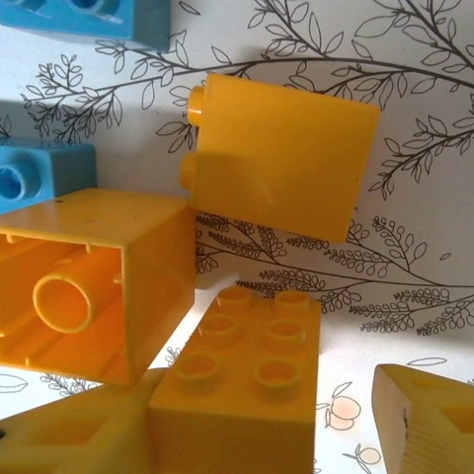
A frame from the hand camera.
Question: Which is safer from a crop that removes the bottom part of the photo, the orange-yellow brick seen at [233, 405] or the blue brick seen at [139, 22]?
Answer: The blue brick.

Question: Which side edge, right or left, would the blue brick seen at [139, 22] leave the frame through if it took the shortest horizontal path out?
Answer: Left.

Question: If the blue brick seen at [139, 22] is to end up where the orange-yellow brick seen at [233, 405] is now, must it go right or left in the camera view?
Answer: Right.

